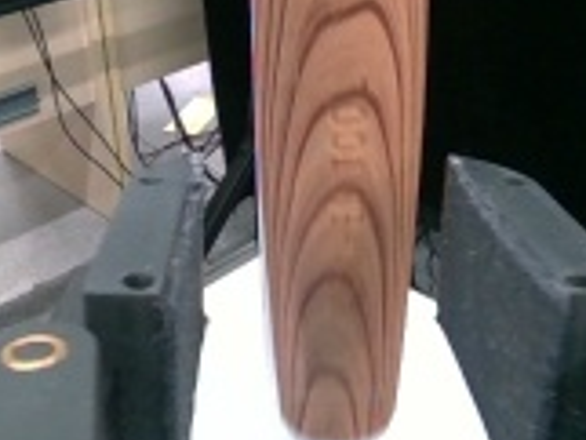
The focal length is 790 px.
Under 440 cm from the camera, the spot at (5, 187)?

Yep

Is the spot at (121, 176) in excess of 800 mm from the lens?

Yep

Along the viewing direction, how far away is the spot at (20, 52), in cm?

151.9 cm

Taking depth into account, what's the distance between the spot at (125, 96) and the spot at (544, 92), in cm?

93.1 cm

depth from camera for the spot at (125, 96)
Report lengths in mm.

1735 mm

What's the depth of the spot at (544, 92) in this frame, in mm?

1182 mm

